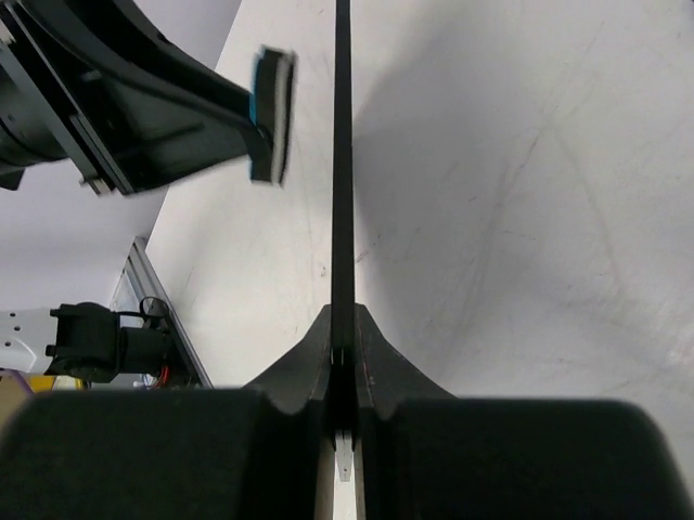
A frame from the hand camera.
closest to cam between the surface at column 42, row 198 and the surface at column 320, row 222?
the surface at column 320, row 222
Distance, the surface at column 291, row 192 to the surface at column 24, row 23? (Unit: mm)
about 290 mm
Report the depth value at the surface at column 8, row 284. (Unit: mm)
about 719 mm
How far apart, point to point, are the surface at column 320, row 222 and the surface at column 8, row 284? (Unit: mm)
about 638 mm
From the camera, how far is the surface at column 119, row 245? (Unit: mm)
about 798 mm
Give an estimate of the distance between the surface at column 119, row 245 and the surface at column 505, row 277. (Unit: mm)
about 752 mm
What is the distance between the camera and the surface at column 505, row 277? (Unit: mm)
about 272 mm
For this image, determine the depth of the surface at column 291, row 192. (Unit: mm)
about 463 mm
